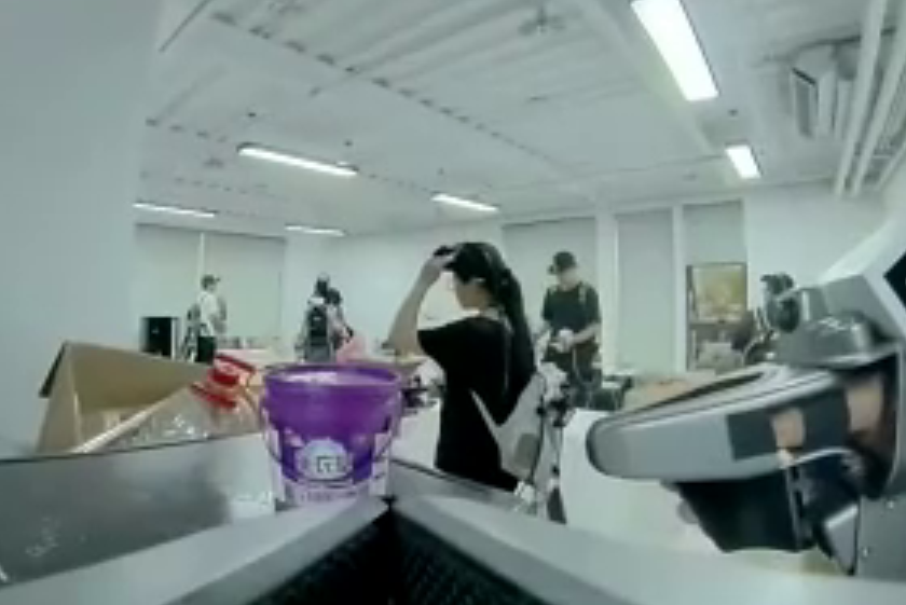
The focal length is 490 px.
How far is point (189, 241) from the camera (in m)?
5.43
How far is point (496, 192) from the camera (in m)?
5.23
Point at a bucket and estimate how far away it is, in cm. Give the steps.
Location: (331, 425)
Edges: (266, 433), (393, 433)
Size in the image = 393 - 266 = 127 px
Physical size: about 13.9 cm
Distance from the camera = focal length * physical size / size in the image = 490 * 13.9 / 127 = 53.6 cm
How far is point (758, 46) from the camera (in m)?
2.42
